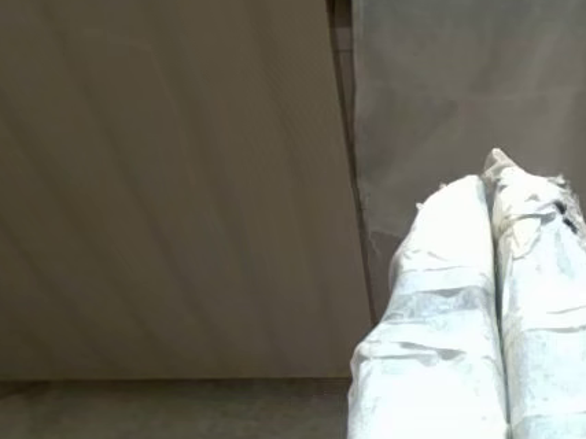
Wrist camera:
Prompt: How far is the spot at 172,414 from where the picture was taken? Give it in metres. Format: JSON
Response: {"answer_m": 0.744}

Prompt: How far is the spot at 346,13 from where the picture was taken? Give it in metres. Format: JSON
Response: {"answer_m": 0.389}

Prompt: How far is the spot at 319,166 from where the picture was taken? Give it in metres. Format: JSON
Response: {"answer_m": 0.464}

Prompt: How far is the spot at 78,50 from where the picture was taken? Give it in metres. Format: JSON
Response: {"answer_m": 0.407}

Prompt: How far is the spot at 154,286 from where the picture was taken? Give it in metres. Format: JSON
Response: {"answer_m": 0.586}

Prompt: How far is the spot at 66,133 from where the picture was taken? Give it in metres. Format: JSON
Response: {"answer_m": 0.459}

